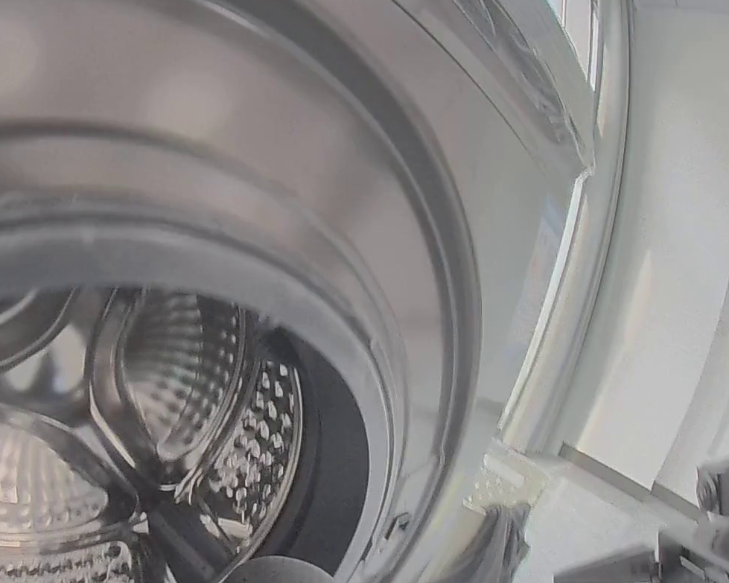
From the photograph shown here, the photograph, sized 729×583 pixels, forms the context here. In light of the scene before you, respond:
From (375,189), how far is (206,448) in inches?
17.48

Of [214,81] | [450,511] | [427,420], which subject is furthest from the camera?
[450,511]

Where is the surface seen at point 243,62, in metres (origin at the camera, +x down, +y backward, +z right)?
(-0.067, -0.102, -0.030)

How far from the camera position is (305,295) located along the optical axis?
0.133m

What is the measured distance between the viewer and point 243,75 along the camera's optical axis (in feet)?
0.339

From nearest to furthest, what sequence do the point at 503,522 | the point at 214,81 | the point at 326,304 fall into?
the point at 214,81 → the point at 326,304 → the point at 503,522

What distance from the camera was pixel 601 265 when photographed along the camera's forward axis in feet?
6.966

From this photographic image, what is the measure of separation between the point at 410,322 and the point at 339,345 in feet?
0.166

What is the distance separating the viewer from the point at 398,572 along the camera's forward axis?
267 millimetres

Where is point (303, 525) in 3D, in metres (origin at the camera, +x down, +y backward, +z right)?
(0.167, -0.244, -0.037)

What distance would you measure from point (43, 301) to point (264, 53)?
313mm

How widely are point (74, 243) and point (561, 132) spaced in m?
0.275

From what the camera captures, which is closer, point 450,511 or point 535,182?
point 535,182

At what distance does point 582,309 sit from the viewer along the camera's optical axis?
82.99 inches

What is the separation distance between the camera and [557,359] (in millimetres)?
2088

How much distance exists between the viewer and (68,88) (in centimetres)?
7.2

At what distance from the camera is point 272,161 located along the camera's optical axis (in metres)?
0.118

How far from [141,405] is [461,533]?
52.0 centimetres

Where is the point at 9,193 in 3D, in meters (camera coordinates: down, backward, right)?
(-0.028, -0.065, -0.077)

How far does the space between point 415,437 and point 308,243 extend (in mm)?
149

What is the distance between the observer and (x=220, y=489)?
1.402ft

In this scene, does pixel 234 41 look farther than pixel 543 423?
No

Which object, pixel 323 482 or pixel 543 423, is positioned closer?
pixel 323 482
